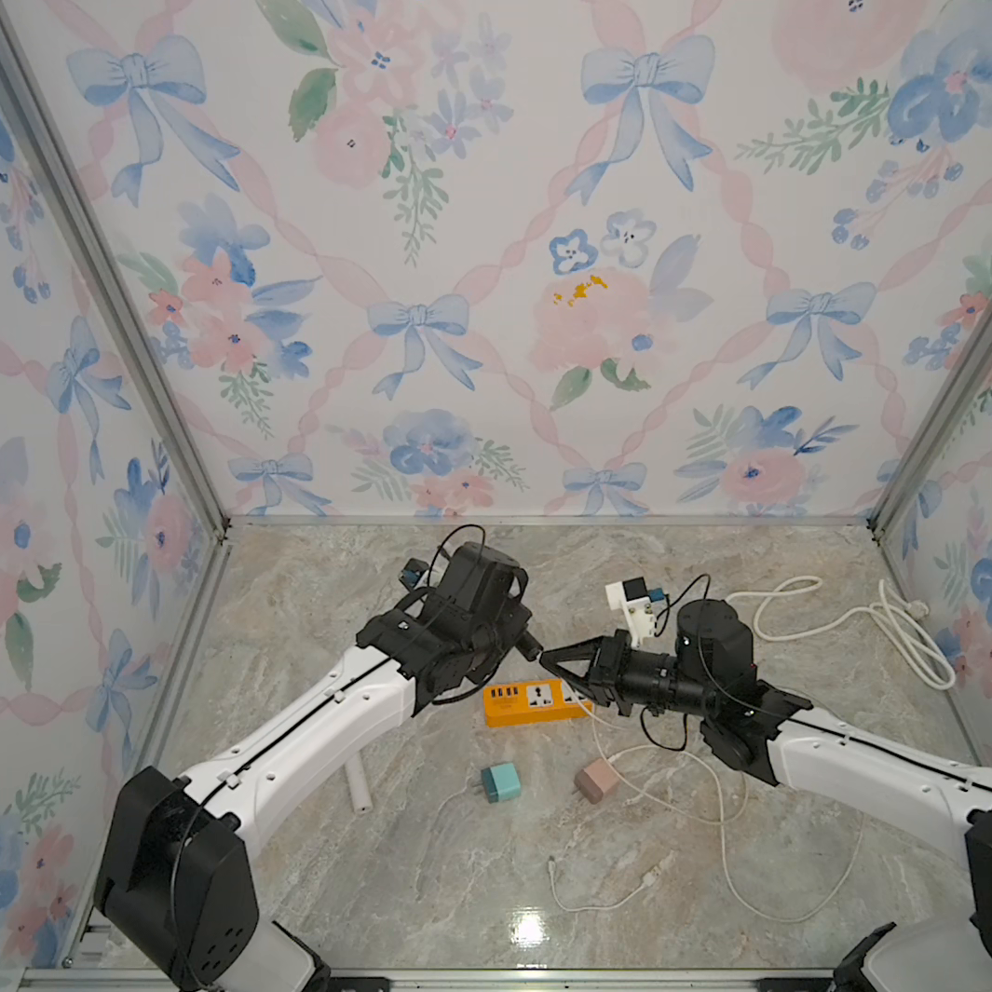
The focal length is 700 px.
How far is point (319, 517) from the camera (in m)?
1.26
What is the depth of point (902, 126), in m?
0.80
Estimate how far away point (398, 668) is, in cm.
55.5
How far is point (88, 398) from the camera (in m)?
0.91
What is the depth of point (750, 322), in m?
0.98
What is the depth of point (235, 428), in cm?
111.5
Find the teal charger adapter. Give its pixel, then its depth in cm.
(501, 781), 90.4 cm
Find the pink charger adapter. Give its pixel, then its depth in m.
(593, 782), 0.906 m
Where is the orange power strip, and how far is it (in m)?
(539, 702), 0.973 m
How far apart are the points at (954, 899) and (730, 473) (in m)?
0.69
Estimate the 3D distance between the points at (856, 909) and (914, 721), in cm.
29.9
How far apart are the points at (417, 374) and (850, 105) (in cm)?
62.6
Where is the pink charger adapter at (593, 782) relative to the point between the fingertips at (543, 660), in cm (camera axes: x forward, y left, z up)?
11.5, -7.1, -17.0
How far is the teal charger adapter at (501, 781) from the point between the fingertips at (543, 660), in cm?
20.8
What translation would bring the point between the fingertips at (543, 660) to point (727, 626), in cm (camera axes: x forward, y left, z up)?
-14.5, -16.3, 4.6
